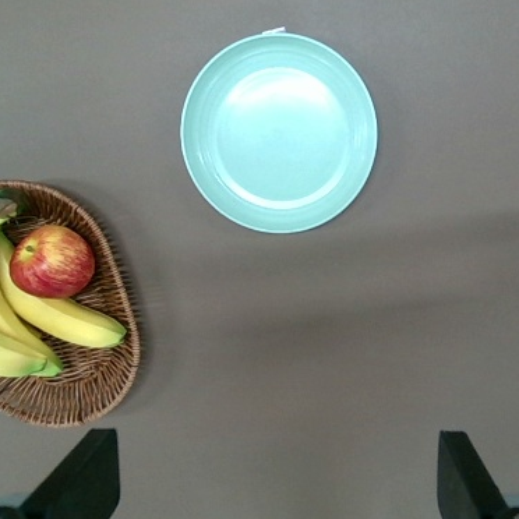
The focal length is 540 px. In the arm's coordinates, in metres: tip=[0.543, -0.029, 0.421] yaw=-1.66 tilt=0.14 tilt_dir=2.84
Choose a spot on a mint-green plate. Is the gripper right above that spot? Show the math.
Mint-green plate: pixel (279, 126)
Going straight down, the gripper lands at: (315, 208)
Error right in the image ≈ -0.035 m
Error up in the image ≈ 0.085 m
Image right, in the arm's axes = (cos(yaw), sin(yaw)) = (cos(-1.66), sin(-1.66)) = (-0.089, -0.996)
Image up, in the arm's axes = (-sin(yaw), cos(yaw)) = (0.996, -0.089)
Move = error right × image right + error up × image up = -0.035 × (-0.089, -0.996) + 0.085 × (0.996, -0.089) = (0.088, 0.027) m
Target = tip + move = (0.543, -0.029) + (0.088, 0.027) = (0.631, -0.002) m
Distance to move = √(0.088² + 0.027²) = 0.092 m
Lined up (within 0.02 m)? 0.092 ≥ 0.02, so no
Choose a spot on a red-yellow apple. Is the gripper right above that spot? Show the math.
Red-yellow apple: pixel (53, 260)
Going straight down, the gripper lands at: (315, 208)
Error right in the image ≈ -0.257 m
Error up in the image ≈ -0.036 m
Image right, in the arm's axes = (cos(yaw), sin(yaw)) = (cos(-1.66), sin(-1.66)) = (-0.089, -0.996)
Image up, in the arm's axes = (-sin(yaw), cos(yaw)) = (0.996, -0.089)
Move = error right × image right + error up × image up = -0.257 × (-0.089, -0.996) + (-0.036) × (0.996, -0.089) = (-0.013, 0.259) m
Target = tip + move = (0.543, -0.029) + (-0.013, 0.259) = (0.530, 0.230) m
Distance to move = √((-0.013)² + 0.259²) = 0.259 m
Lined up (within 0.02 m)? 0.259 ≥ 0.02, so no
